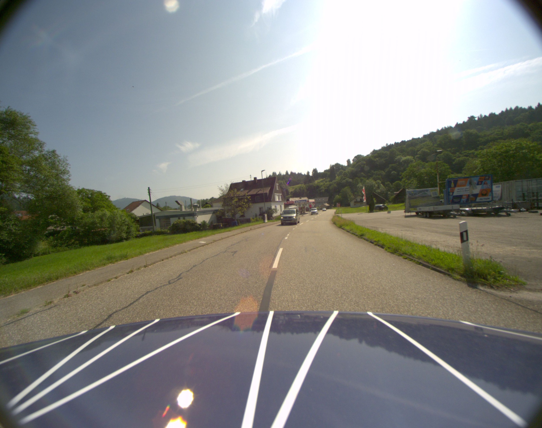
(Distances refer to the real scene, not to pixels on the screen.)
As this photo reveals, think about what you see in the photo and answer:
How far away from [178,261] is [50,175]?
30596mm

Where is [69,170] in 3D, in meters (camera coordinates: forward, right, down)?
(27.99, -29.76, -6.67)

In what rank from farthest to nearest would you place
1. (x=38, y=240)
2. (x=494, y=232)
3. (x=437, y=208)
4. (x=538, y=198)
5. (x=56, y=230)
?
1. (x=56, y=230)
2. (x=38, y=240)
3. (x=538, y=198)
4. (x=437, y=208)
5. (x=494, y=232)

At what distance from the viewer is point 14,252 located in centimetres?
2181

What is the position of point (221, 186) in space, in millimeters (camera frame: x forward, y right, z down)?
(38250, -10140, -5912)

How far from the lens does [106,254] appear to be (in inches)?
730

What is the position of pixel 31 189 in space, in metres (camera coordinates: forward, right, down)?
(23.01, -29.12, -3.28)

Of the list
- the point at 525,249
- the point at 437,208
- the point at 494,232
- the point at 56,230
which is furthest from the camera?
the point at 56,230

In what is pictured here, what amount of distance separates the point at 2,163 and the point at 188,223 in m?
23.3

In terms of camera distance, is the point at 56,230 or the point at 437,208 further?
the point at 56,230

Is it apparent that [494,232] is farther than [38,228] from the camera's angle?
No

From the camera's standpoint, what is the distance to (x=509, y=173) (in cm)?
3932

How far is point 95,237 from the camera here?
103ft

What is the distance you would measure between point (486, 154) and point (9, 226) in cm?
8076

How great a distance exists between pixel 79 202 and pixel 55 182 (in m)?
3.29

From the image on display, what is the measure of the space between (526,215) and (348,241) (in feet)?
49.4

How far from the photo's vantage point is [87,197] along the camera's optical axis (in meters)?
45.4

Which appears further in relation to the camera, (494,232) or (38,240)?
(38,240)

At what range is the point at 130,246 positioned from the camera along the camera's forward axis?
22466 millimetres

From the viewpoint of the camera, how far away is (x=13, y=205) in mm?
23231

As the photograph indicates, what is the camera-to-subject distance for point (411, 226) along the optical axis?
14278mm

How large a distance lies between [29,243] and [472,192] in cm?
4883

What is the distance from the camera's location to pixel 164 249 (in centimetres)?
926
